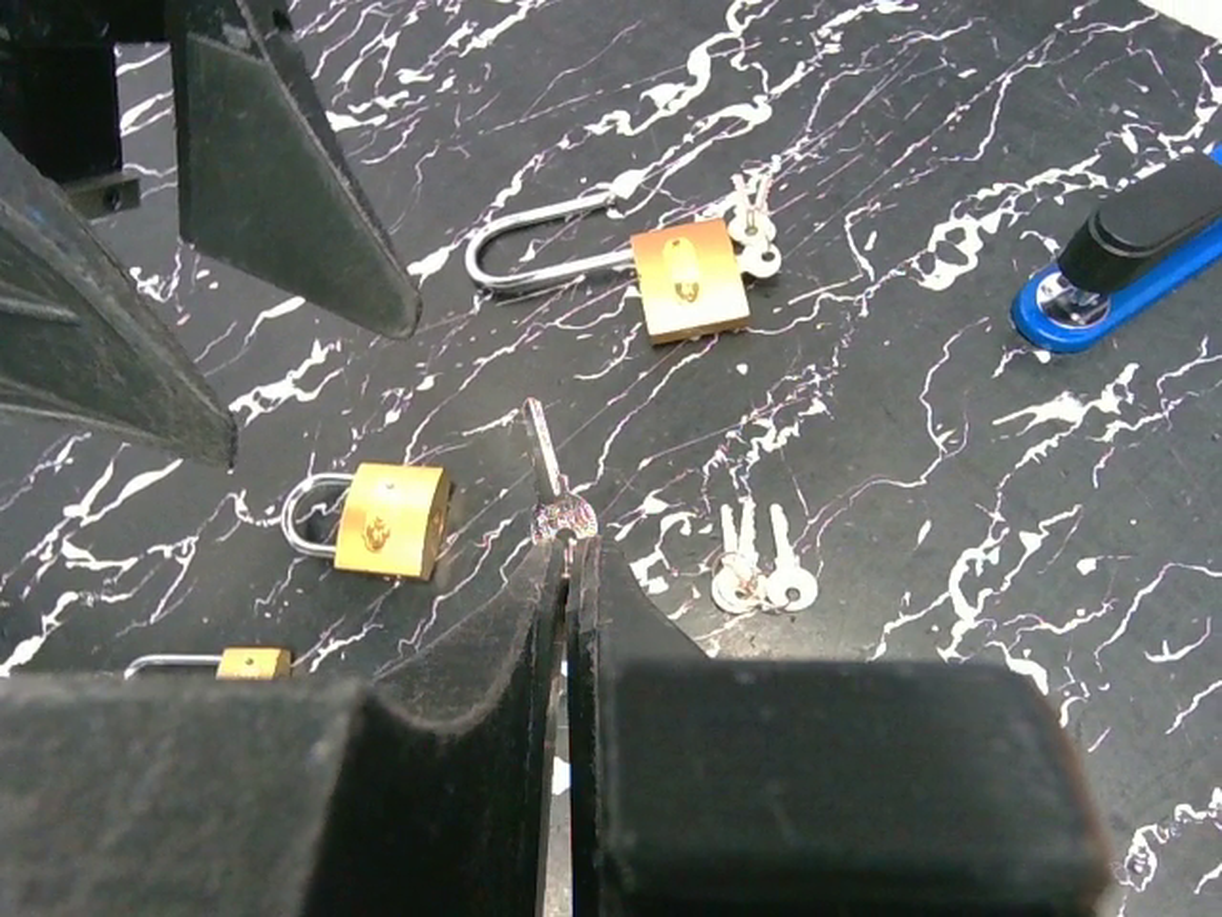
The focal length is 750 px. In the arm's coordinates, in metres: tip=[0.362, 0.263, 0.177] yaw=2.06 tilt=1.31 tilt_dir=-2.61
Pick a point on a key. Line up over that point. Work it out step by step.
Key: pixel (791, 583)
Going straight down, the gripper lands at: (649, 674)
Offset right in the picture: about 0.058 m
Offset up in the picture: about 0.032 m
Picture right, in the arm's axes = (cos(yaw), sin(yaw)) = (cos(2.06), sin(2.06)) = (-0.470, 0.883)
Picture up, in the arm's axes = (-sin(yaw), cos(yaw)) = (-0.883, -0.470)
Move = offset right * picture right + offset up * picture up = 0.058 * (-0.470, 0.883) + 0.032 * (-0.883, -0.470) = (-0.056, 0.036) m
Target = tip + move = (0.362, 0.263) + (-0.056, 0.036) = (0.306, 0.299) m
Length of the move = sqrt((-0.056)^2 + 0.036^2) = 0.067 m
Already lined up (within 0.02 m)? 0.067 >= 0.02, so no
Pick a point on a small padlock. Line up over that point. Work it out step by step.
Small padlock: pixel (392, 520)
Going straight down, the gripper lands at: (649, 674)
Offset right in the picture: about -0.103 m
Offset up in the picture: about 0.062 m
Picture right, in the arm's axes = (cos(yaw), sin(yaw)) = (cos(2.06), sin(2.06)) = (-0.470, 0.883)
Picture up, in the arm's axes = (-sin(yaw), cos(yaw)) = (-0.883, -0.470)
Move = offset right * picture right + offset up * picture up = -0.103 * (-0.470, 0.883) + 0.062 * (-0.883, -0.470) = (-0.006, -0.120) m
Target = tip + move = (0.362, 0.263) + (-0.006, -0.120) = (0.356, 0.143) m
Length of the move = sqrt((-0.006)^2 + (-0.120)^2) = 0.120 m
Already lined up (within 0.02 m)? 0.120 >= 0.02, so no
